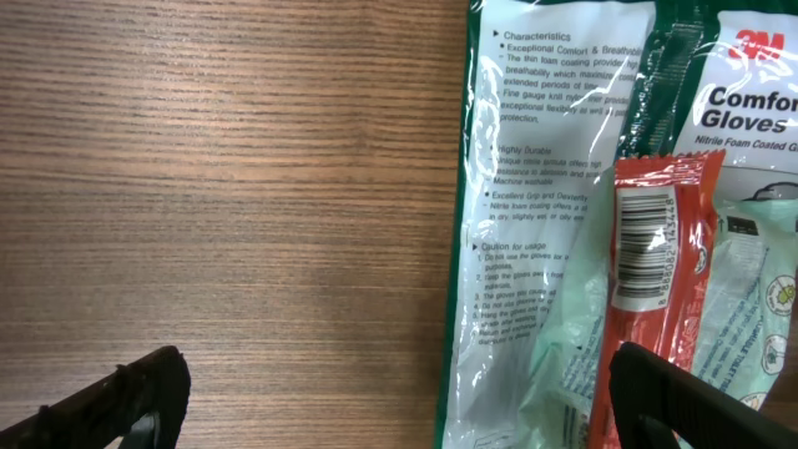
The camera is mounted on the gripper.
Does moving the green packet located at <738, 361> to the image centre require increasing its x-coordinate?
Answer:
no
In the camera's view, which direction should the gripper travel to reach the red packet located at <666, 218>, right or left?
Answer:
right
